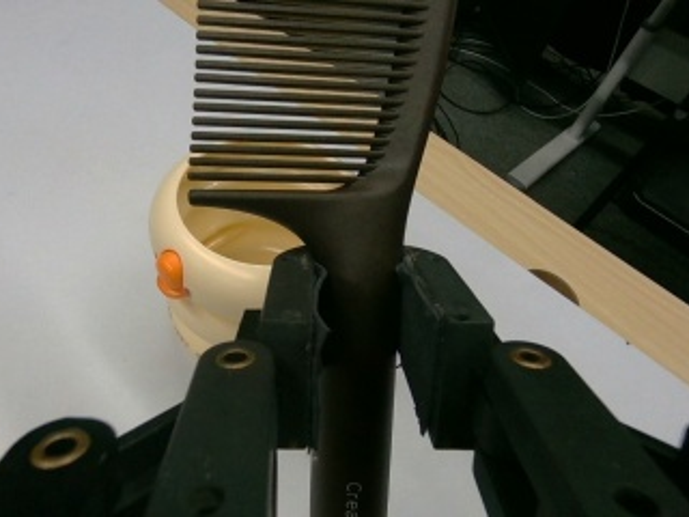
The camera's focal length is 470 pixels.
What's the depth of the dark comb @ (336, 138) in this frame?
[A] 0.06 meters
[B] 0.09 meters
B

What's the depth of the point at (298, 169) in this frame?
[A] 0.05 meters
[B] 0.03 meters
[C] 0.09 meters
C

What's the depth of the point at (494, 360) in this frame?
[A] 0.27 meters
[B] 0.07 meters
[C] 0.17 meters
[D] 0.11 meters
B

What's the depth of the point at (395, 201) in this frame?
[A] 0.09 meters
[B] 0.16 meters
A

